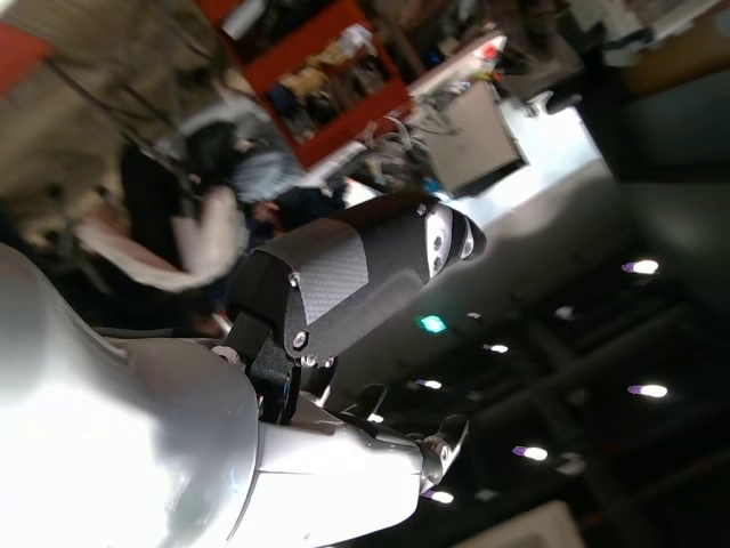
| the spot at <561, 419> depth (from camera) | 15.3 feet |
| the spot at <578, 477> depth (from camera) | 14.1 feet |
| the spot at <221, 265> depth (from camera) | 5.1 feet |
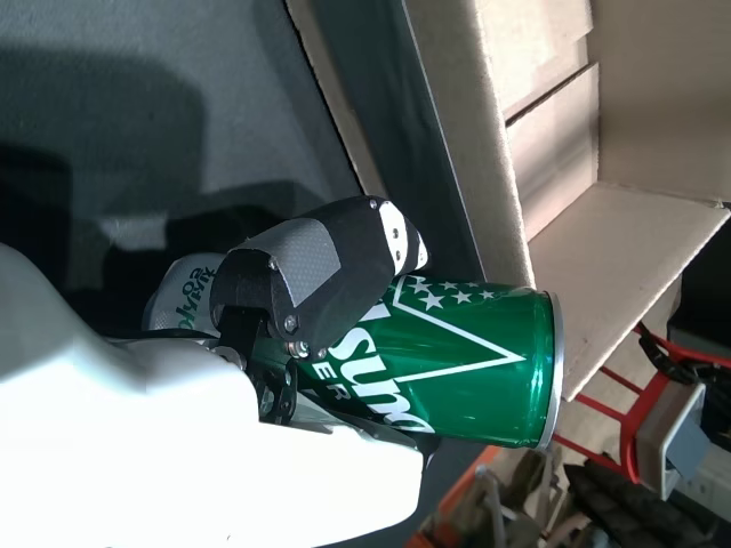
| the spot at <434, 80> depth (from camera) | 0.4 feet |
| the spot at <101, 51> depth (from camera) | 0.5 feet |
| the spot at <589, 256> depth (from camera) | 0.9 feet |
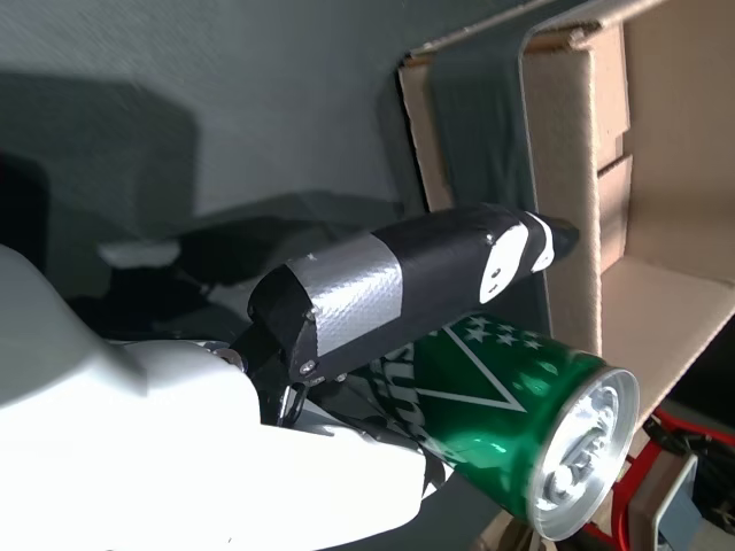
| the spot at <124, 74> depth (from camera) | 0.5 feet |
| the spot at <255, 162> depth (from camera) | 0.6 feet |
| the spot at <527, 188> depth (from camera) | 0.6 feet |
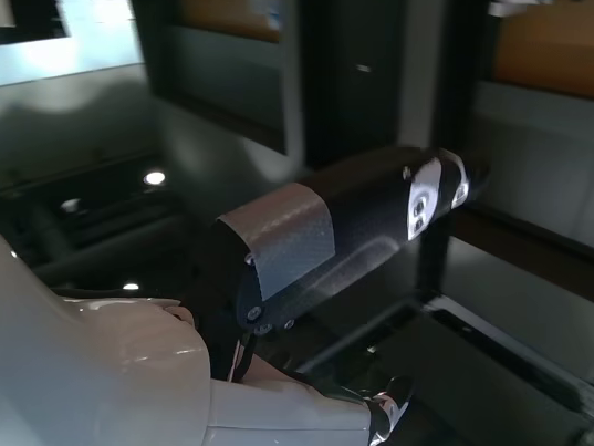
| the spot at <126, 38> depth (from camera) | 15.9 feet |
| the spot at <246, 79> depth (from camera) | 13.5 feet |
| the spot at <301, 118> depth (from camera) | 10.6 feet |
